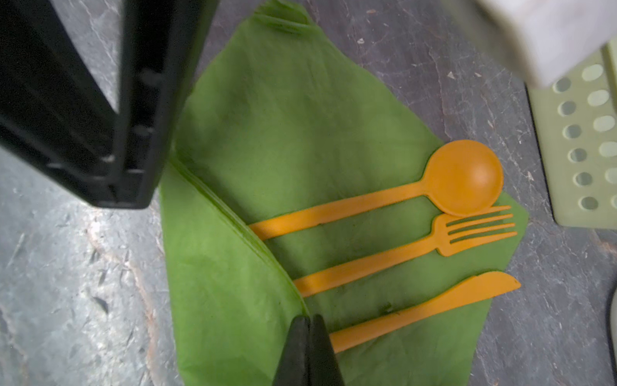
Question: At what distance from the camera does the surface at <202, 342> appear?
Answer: 11 centimetres

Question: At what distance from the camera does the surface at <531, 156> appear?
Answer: 19 centimetres

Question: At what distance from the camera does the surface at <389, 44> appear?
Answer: 16 centimetres

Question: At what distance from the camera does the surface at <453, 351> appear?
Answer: 15 centimetres

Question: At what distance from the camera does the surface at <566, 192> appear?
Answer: 18 centimetres

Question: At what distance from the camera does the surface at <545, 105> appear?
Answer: 18 centimetres

